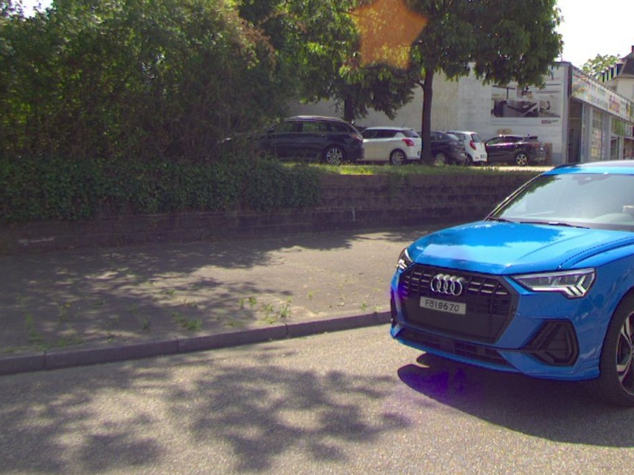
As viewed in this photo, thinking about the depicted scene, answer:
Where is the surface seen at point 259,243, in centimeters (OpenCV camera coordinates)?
(-94, 9, 1185)

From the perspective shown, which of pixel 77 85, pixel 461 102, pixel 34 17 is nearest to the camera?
pixel 34 17

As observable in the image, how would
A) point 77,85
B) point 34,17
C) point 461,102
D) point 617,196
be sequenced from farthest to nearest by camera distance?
point 461,102, point 77,85, point 34,17, point 617,196

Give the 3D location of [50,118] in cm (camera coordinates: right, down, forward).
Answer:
(-405, -177, 1095)

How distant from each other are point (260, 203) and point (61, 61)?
3998 millimetres

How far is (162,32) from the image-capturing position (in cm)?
1073

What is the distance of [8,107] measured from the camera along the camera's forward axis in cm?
1169

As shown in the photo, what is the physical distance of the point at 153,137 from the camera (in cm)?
1225

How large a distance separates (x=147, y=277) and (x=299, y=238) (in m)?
4.25

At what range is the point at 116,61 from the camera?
11.0m

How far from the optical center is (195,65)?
1245 centimetres

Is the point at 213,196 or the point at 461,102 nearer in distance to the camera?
the point at 213,196

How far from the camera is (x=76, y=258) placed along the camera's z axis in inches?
399

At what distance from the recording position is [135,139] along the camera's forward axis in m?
12.1

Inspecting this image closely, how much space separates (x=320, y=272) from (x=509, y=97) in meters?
32.0

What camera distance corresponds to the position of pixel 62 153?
11.6m

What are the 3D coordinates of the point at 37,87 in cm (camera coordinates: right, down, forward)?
(-410, -214, 1053)

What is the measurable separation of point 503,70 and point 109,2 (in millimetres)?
12994

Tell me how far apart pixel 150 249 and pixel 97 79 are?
104 inches

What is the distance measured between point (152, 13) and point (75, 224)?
334 centimetres

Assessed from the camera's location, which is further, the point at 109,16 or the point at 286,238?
the point at 286,238

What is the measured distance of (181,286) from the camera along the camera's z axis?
8151mm

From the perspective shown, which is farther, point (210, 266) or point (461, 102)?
point (461, 102)
